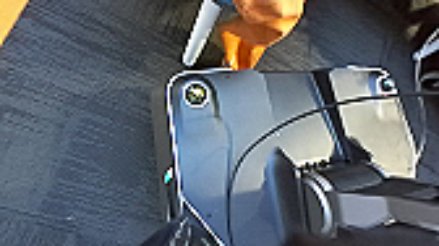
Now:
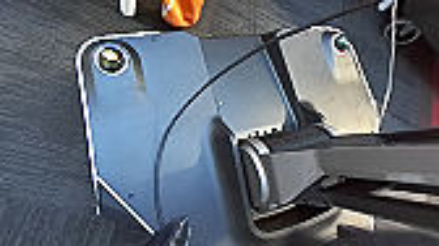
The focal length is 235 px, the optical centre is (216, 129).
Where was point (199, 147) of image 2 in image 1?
[262, 174]
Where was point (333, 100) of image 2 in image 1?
[376, 138]
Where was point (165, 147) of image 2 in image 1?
[237, 174]
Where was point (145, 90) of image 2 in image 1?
[221, 122]
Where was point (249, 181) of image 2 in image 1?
[309, 210]
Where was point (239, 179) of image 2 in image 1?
[299, 208]
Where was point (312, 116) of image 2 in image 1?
[359, 153]
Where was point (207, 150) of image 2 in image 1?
[270, 178]
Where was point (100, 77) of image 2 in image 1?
[185, 108]
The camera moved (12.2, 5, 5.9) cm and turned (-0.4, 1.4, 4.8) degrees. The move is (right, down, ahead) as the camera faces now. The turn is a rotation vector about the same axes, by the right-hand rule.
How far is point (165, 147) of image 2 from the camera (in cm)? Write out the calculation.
Match in image 1: (237, 174)
Lens distortion: small
Without the rotation = (237, 174) rotated by (0.4, -1.4, -4.8) degrees = (235, 171)
Shift in x = 235 - 165 = 70 px
Pixels from centre = 235 - 216 = 19 px
Depth = (focal length * move right - pixels from centre * move ahead) / shift = (235 * 12.2 - 19 * 5.9) / 70 = (2867 - 112.1) / 70 = 2754.9 / 70 = 39.4 cm
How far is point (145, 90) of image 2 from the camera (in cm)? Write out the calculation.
Match in image 1: (221, 122)
Lens distortion: small
Without the rotation = (221, 122) rotated by (0.4, -1.4, -4.8) degrees = (215, 120)
Shift in x = 215 - 145 = 70 px
Pixels from centre = 215 - 216 = -1 px
Depth = (focal length * move right - pixels from centre * move ahead) / shift = (235 * 12.2 - (-1) * 5.9) / 70 = (2867 - (-5.9)) / 70 = 2872.9 / 70 = 41.0 cm
